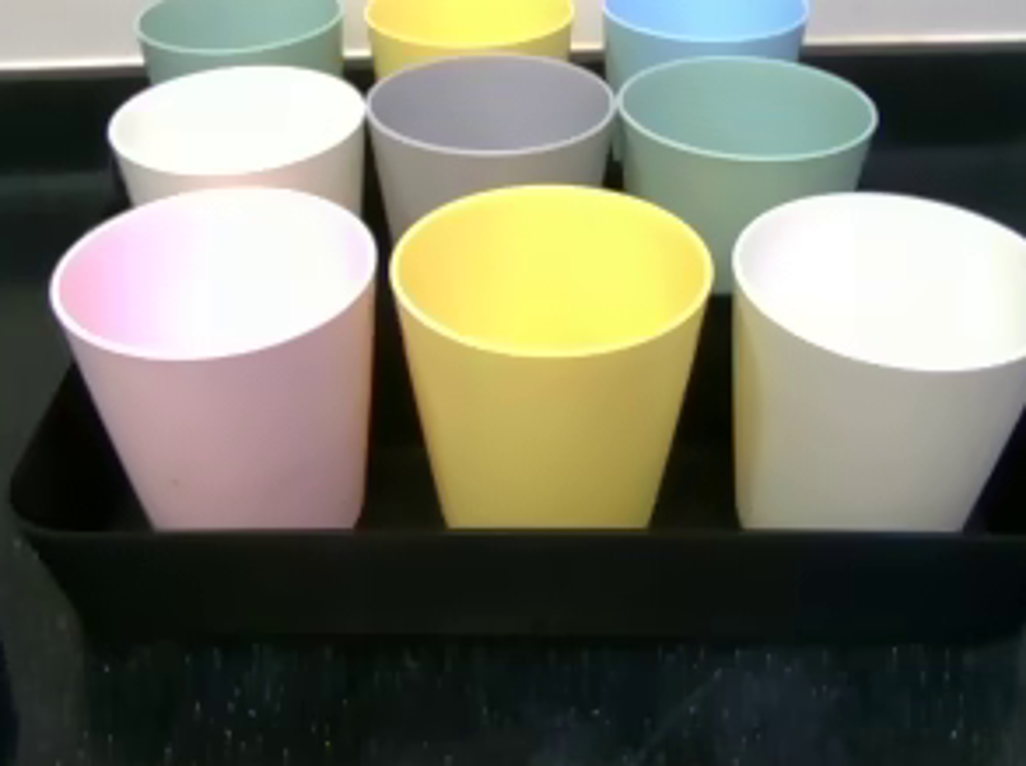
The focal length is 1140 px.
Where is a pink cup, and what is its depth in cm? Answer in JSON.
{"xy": [218, 358], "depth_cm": 23.8}
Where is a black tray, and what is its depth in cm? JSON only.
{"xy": [551, 578], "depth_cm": 27.5}
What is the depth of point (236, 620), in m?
0.285
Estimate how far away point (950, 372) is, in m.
0.235
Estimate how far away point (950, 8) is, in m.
0.483
